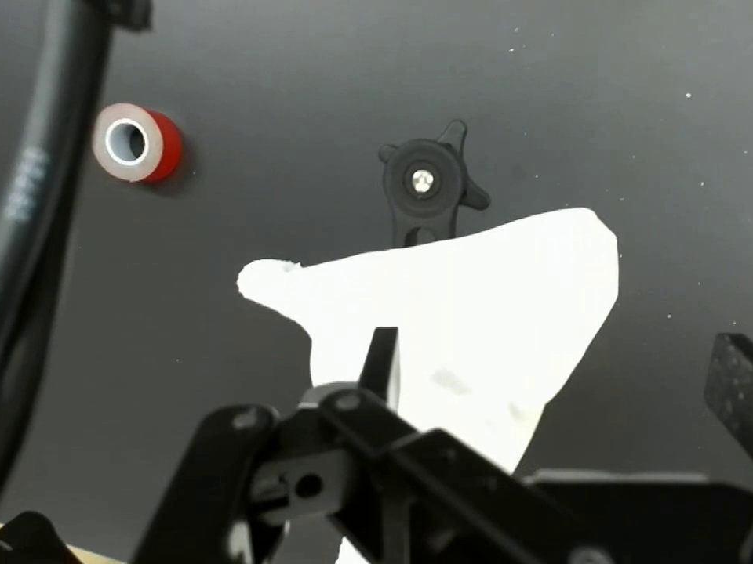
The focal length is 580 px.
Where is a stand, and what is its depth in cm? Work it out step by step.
Position in the image: (405, 189)
Opposite edges: (387, 200), (468, 173)
Span in the image = sqrt((468 - 387)^2 + (200 - 173)^2) = 85 px
True span: about 6.1 cm
Depth = focal length * true span / span in the image = 580 * 6.1 / 85 = 41.6 cm
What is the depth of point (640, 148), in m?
0.394
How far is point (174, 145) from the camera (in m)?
0.412
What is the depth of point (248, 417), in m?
0.106
